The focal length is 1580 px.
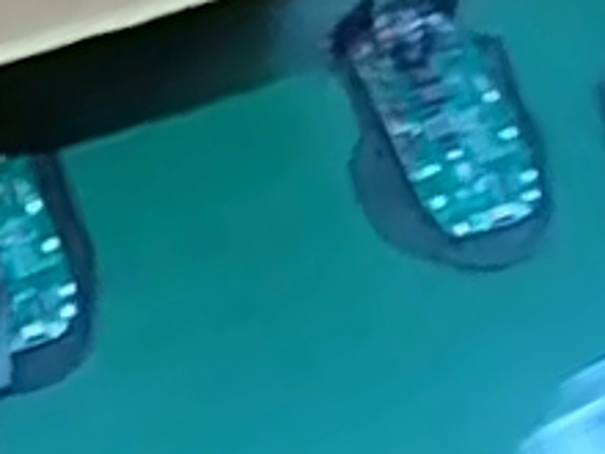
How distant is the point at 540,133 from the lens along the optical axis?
2.068 feet

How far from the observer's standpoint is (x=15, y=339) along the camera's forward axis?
0.56 metres

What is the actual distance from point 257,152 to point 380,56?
0.202 ft

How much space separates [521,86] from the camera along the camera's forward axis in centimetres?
63.6

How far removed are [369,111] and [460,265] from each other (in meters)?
0.07

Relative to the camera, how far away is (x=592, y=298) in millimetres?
598

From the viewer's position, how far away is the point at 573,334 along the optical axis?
596 millimetres

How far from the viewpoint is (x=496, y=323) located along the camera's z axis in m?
0.60

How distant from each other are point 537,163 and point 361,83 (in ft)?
0.24

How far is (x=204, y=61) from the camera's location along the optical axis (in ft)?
2.04

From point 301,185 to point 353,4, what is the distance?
77mm

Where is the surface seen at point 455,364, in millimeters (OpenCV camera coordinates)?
(58, 52, 609)

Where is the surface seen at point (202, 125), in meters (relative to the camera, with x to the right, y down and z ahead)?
(-0.039, -0.040, 0.621)

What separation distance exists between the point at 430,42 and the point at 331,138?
0.06 meters

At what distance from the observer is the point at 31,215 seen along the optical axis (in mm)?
582

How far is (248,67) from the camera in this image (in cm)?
62.3

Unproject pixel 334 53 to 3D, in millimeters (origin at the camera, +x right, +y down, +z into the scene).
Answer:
(12, -68, 626)

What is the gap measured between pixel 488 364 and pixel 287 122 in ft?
0.40
